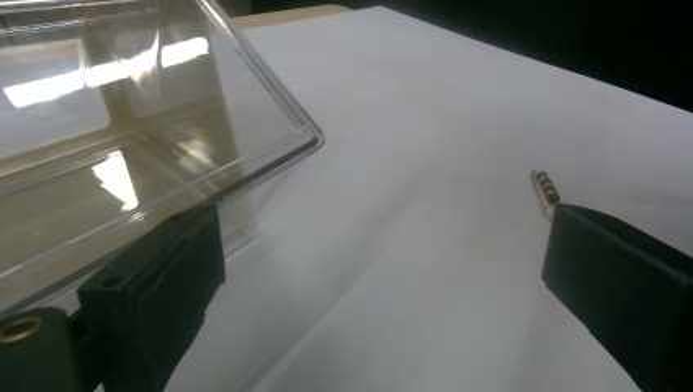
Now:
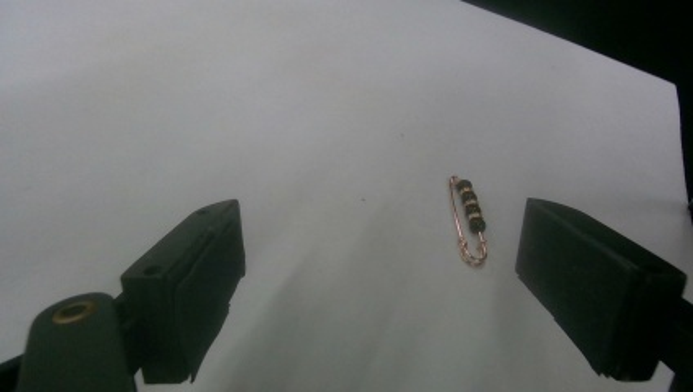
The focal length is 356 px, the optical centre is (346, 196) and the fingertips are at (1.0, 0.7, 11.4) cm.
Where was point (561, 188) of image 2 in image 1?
[616, 187]
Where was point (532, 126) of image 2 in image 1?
[591, 145]
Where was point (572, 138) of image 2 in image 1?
[624, 155]
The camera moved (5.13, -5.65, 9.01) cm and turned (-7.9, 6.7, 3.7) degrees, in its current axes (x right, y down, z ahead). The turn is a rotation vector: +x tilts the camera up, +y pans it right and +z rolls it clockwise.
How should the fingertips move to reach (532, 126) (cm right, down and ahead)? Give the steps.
In image 1: (591, 145)
Lens distortion: small
With the camera's turn undone = (591, 145) rotated by (7.9, -6.7, -3.7) degrees = (535, 85)
Shift in y = 85 − 126 = -41 px
Pixels from centre = 85 − 196 = -111 px
Depth = (focal length × move down − pixels from centre × move ahead) ÷ shift = (356 × (-5.65) − (-111) × 9.01) ÷ (-41) = (-2011.4 − (-1000.11)) ÷ (-41) = -1011.29 ÷ (-41) = 24.7 cm
Right of the camera = (x − centre x) × depth ÷ focal length = (532 − 346) × 24.7 ÷ 356 = 12.9 cm
Down from the camera = (y − centre y) × depth ÷ focal length = (126 − 196) × 24.7 ÷ 356 = -4.9 cm
From the fingertips = (right, down, depth) − fingertips = (12.9, -4.9, 24.7) − (1.0, 0.7, 11.4) = (11.9, -5.6, 13.3) cm
Would closing now pinch that exact spot? no
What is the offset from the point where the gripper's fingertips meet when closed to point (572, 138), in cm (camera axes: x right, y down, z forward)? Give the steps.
In image 1: (624, 155)
Lens distortion: small
With the camera's turn undone = (624, 155) rotated by (7.9, -6.7, -3.7) degrees = (564, 94)
Shift in y = 94 − 138 = -44 px
Pixels from centre = 94 − 196 = -102 px
Depth = (focal length × move down − pixels from centre × move ahead) ÷ shift = (356 × (-5.65) − (-102) × 9.01) ÷ (-44) = (-2011.4 − (-919.02)) ÷ (-44) = -1092.38 ÷ (-44) = 24.8 cm
Right of the camera ≈ 15.9 cm
Down from the camera ≈ -4.1 cm
From the fingertips = (right, down, depth) − fingertips = (15.9, -4.1, 24.8) − (1.0, 0.7, 11.4) = (14.9, -4.8, 13.4) cm
Would closing now pinch that exact spot? no
